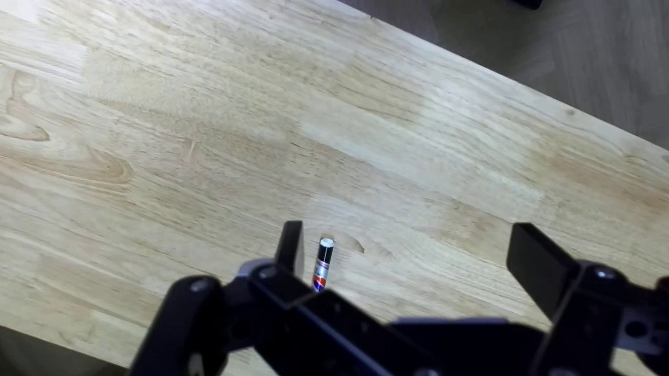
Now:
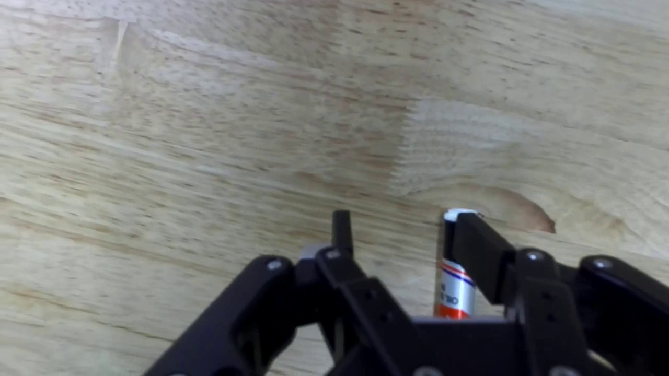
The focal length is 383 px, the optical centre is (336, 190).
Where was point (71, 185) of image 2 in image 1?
[164, 203]
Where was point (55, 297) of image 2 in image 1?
[153, 246]
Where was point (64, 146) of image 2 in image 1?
[163, 187]
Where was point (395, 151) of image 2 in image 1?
[303, 211]
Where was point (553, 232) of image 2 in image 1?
[363, 252]
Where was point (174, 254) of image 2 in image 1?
[206, 237]
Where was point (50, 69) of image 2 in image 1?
[160, 155]
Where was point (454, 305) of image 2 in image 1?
[319, 276]
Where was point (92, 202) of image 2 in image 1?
[173, 211]
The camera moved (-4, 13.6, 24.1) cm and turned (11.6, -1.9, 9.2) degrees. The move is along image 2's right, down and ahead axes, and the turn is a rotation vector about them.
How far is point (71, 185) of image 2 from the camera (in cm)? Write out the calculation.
Same point in image 1: (164, 203)
Lens distortion: small
Without the rotation = (164, 203) rotated by (-11.6, 1.9, -9.2) degrees = (184, 309)
Shift in y = 309 − 185 = 124 px
Pixels from centre = 309 − 190 = 119 px
Depth = (focal length × move down − pixels from centre × move ahead) / shift = (383 × 13.6 − 119 × 24.1) / 124 = (5208.8 − 2867.9) / 124 = 2340.9 / 124 = 18.9 cm
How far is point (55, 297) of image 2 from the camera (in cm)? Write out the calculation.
Same point in image 1: (153, 246)
Lens distortion: small
Without the rotation = (153, 246) rotated by (-11.6, 1.9, -9.2) degrees = (176, 357)
Shift in x = 176 − 55 = 121 px
Pixels from centre = 176 − 336 = -160 px
Depth = (focal length × move right − pixels from centre × move ahead) / shift = (383 × (-4) − (-160) × 24.1) / 121 = (-1532 − (-3856)) / 121 = 2324 / 121 = 19.2 cm
